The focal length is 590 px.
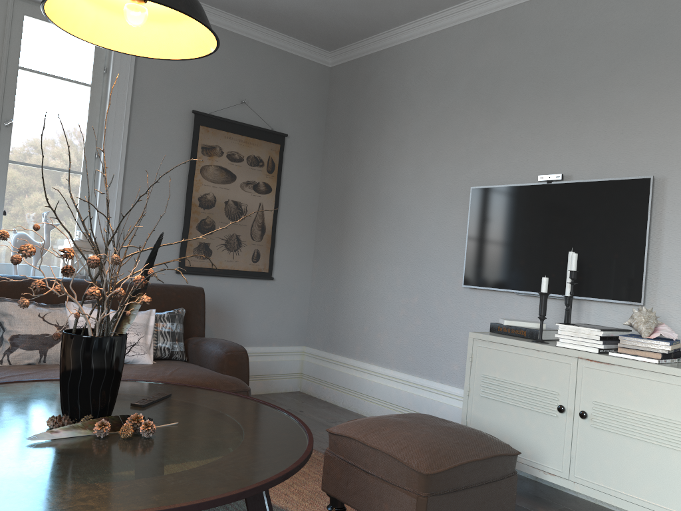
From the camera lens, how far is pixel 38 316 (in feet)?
9.08

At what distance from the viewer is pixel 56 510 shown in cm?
116

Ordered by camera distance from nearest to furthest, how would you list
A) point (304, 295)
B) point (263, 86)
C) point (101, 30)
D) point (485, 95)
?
1. point (101, 30)
2. point (485, 95)
3. point (263, 86)
4. point (304, 295)

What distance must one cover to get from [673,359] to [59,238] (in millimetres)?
3365

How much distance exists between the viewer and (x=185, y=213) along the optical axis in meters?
4.06

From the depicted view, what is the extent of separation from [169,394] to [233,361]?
939mm

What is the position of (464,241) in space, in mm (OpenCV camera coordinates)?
(763, -64, 3629)

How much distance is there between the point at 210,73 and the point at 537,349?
294cm

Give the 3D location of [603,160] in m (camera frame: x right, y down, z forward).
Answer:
(1.33, -0.46, 2.99)

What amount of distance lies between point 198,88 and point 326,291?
178 cm

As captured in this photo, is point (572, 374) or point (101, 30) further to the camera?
point (572, 374)

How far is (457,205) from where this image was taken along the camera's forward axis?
3698 mm

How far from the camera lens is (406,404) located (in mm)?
3828

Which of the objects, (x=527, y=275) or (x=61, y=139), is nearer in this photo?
(x=527, y=275)

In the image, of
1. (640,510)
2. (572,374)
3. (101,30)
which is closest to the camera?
(101,30)

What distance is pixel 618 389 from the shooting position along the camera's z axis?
2.32 m

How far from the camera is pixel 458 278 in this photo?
143 inches

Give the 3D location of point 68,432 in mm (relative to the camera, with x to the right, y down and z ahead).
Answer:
(-737, 491, 1599)

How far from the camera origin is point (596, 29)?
3078mm

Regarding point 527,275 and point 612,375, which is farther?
point 527,275

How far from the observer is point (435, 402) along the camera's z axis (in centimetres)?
364

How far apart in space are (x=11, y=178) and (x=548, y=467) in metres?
3.27

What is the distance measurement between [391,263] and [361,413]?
107 centimetres
